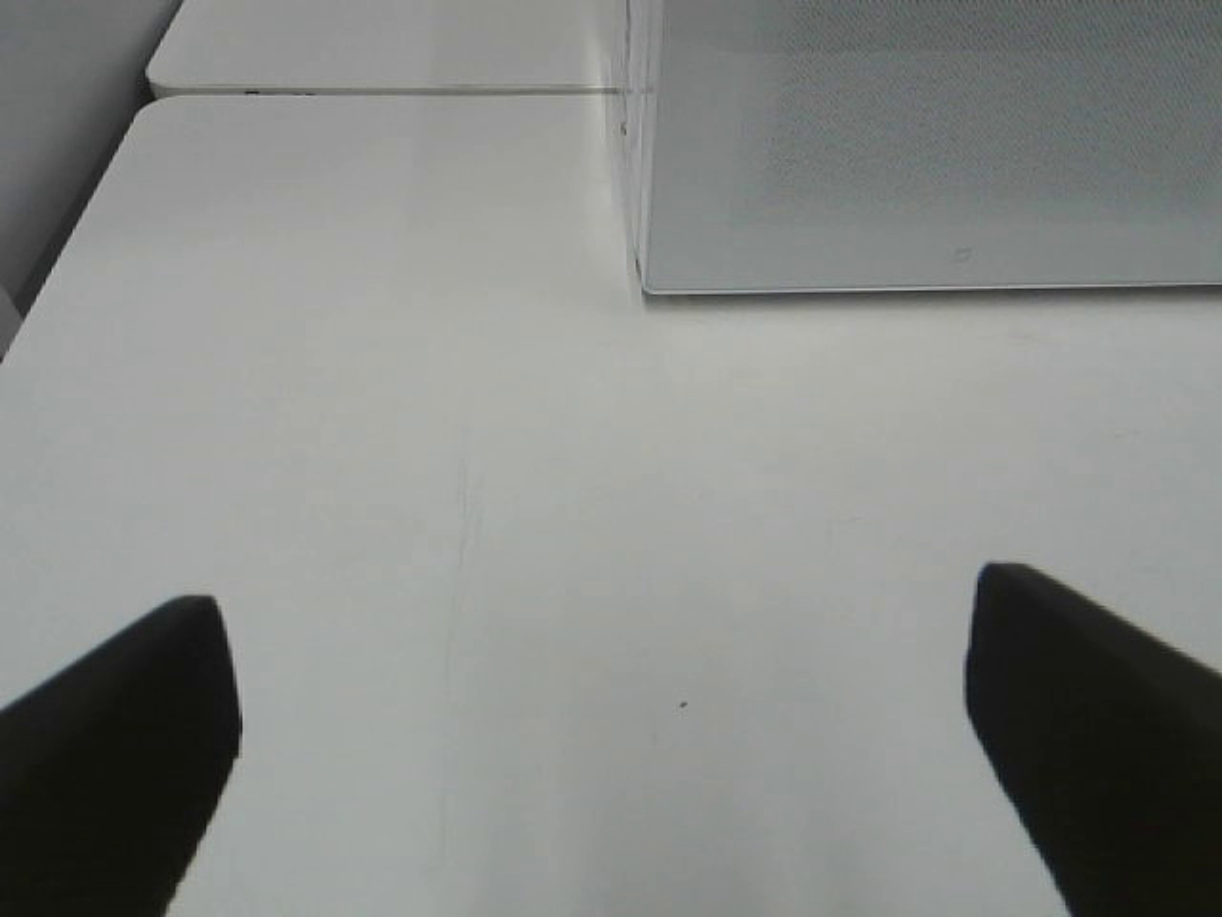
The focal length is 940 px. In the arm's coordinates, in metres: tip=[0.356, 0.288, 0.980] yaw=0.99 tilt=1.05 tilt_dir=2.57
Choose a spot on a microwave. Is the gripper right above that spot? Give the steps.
Microwave: pixel (821, 144)
Where the gripper would land: below the image
Error right in the image ≈ 0.107 m
Error up in the image ≈ 0.344 m
Image right, in the arm's axes = (cos(yaw), sin(yaw)) = (cos(0.99), sin(0.99)) = (0.549, 0.836)
Image up, in the arm's axes = (-sin(yaw), cos(yaw)) = (-0.836, 0.549)
Move = error right · image right + error up · image up = 0.107 · (0.549, 0.836) + 0.344 · (-0.836, 0.549) = (-0.229, 0.278) m
New position = tip + move = (0.356, 0.288) + (-0.229, 0.278) = (0.127, 0.566) m
Length of the move = √((-0.229)² + 0.278²) = 0.360 m
Lined up (within 0.02 m)? 0.360 ≥ 0.02, so no
